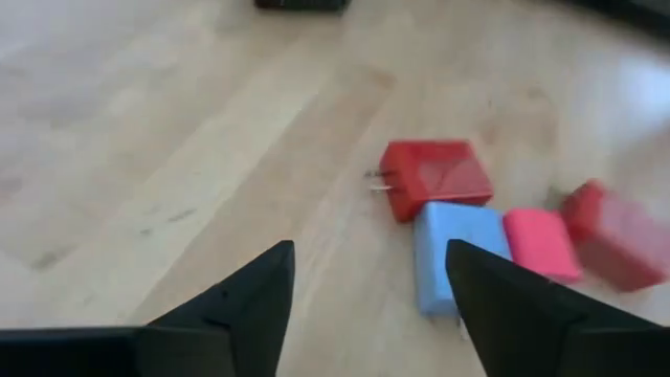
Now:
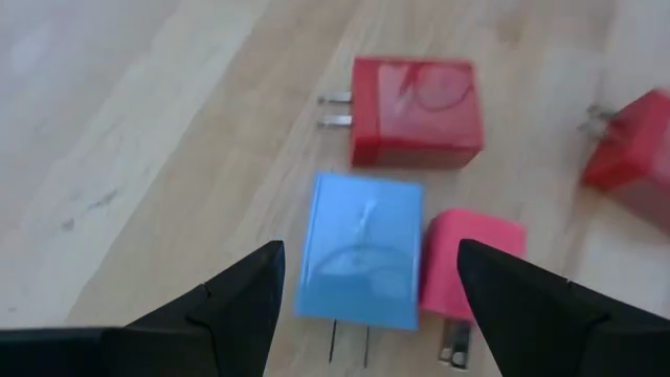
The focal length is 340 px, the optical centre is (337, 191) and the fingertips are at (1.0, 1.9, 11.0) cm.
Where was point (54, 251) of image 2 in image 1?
[132, 252]
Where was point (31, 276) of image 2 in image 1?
[109, 271]
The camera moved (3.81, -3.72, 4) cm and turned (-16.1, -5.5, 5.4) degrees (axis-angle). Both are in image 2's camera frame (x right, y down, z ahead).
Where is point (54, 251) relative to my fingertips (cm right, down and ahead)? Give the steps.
Match in image 1: (132, 252)
Lens distortion: small
With the camera's turn undone = (132, 252) rotated by (16.1, 5.5, -5.4) degrees = (179, 171)
Disparity in x = 179 - 54 = 125 px
Pixels from centre = 179 - 337 = -158 px
Depth = (focal length × move right - pixels from centre × move ahead) / disparity = (340 × 3.81 - (-158) × 4) / 125 = (1295.4 - (-632)) / 125 = 1927.4 / 125 = 15.4 cm
Right of the camera ≈ -13.0 cm
Down from the camera ≈ 2.8 cm
Offset = (right, down, depth) - fingertips = (-13.0, 2.8, 15.4) - (1.0, 1.9, 11.0) = (-14.0, 0.9, 4.4) cm
Between the fingers? no
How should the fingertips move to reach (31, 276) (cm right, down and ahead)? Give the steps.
Match in image 1: (109, 271)
Lens distortion: small
With the camera's turn undone = (109, 271) rotated by (16.1, 5.5, -5.4) degrees = (163, 190)
Disparity in x = 163 - 31 = 132 px
Pixels from centre = 163 - 337 = -174 px
Depth = (focal length × move right - pixels from centre × move ahead) / disparity = (340 × 3.81 - (-174) × 4) / 132 = (1295.4 - (-696)) / 132 = 1991.4 / 132 = 15.1 cm
Right of the camera ≈ -13.8 cm
Down from the camera ≈ 3.9 cm
Offset = (right, down, depth) - fingertips = (-13.8, 3.9, 15.1) - (1.0, 1.9, 11.0) = (-14.8, 2.0, 4.1) cm
Between the fingers? no
